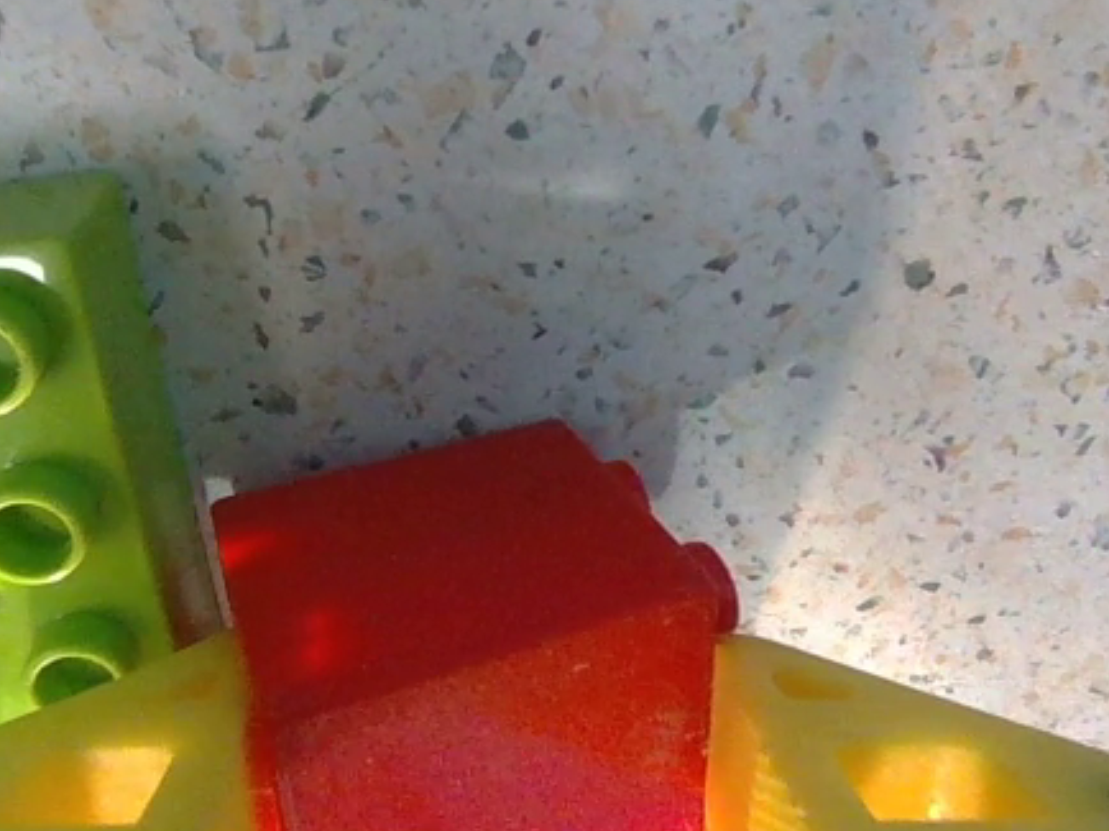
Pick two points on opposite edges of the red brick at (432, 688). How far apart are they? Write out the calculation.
True size ≈ 3.9 cm
Edge pixels: (249, 722), (722, 636)
Apparent size = sqrt((722 - 249)^2 + (722 - 636)^2) = 481 px
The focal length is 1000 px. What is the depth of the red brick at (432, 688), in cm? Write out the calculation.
Depth = focal length * true size / apparent size = 1000 * 3.9 / 481 = 8.1 cm
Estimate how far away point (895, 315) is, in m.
0.110
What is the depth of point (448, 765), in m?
0.080
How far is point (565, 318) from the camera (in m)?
0.105
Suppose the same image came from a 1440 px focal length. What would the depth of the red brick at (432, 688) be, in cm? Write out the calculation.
Depth = focal length * true size / apparent size = 1440 * 3.9 / 481 = 11.7 cm
